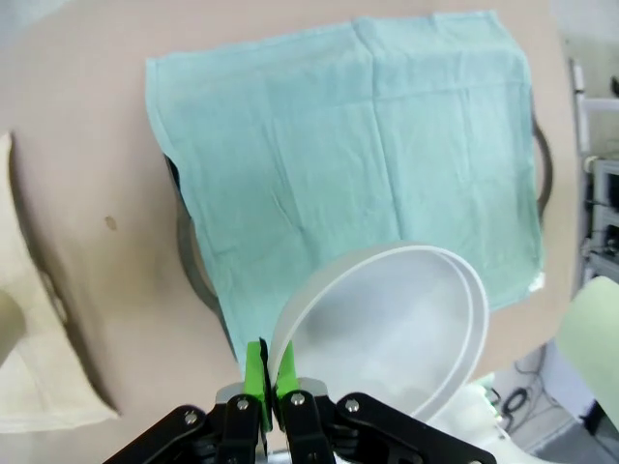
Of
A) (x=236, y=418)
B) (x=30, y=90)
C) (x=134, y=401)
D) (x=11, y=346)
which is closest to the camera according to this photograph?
(x=236, y=418)

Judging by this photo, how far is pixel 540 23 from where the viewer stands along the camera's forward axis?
32.1 centimetres

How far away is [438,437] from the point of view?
8.9cm

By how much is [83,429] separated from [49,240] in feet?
0.921

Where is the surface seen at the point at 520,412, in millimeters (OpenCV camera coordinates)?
(1563, 1235, 1938)

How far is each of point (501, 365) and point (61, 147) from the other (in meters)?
0.643

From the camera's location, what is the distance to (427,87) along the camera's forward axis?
314 mm

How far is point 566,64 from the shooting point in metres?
0.341

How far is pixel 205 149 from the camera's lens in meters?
0.297

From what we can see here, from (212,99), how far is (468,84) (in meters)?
0.260

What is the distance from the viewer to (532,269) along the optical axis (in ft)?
1.267

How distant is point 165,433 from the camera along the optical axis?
0.320 ft

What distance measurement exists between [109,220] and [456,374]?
0.324 m

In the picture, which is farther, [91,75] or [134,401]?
[134,401]

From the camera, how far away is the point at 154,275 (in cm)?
33.5

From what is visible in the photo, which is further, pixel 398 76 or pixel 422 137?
pixel 422 137

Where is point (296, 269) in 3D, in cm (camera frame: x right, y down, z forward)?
(-0.5, 3.0, 35.0)

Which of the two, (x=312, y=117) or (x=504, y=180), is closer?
(x=312, y=117)

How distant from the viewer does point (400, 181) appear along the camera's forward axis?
0.339 meters

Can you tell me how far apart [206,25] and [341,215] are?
8.88 inches

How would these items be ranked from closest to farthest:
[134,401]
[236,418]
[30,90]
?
1. [236,418]
2. [30,90]
3. [134,401]

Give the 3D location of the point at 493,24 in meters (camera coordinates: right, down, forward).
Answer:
(0.227, -0.252, 0.315)

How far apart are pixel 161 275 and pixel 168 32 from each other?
0.788 feet
